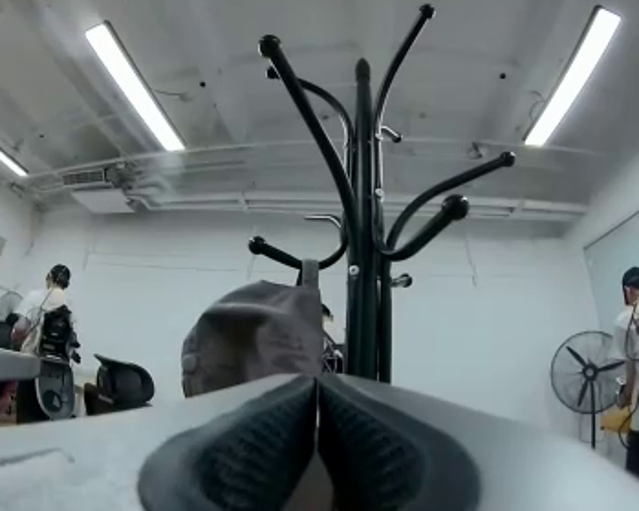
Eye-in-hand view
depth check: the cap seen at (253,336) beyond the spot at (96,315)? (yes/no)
No
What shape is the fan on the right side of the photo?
The fan has a round head.
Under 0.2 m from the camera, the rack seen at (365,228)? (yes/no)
No
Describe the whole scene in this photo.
A black coat stand with curved arms rises in the middle of a white-walled room, with a grey-brown cap-like item hanging low on it. The gripper's dark fingers are at the bottom, and bright strip lights run across the ceiling. A person stands on the left near a dark chair, and another is partly in view on the right beside a fan.
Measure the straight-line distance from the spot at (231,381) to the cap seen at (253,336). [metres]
0.05 m
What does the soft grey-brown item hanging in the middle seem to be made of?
Some kind of fabric
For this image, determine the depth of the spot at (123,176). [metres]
3.04 m
